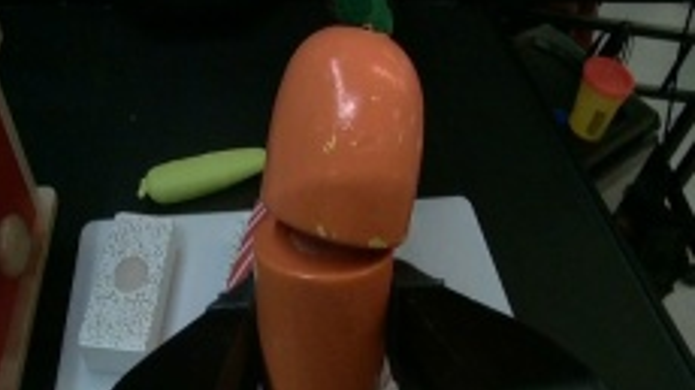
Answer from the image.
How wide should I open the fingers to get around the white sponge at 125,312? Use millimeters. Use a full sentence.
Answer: The white sponge at 125,312 has a width of 38 mm.
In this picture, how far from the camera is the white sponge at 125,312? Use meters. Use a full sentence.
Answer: The white sponge at 125,312 is at a depth of 0.258 m.
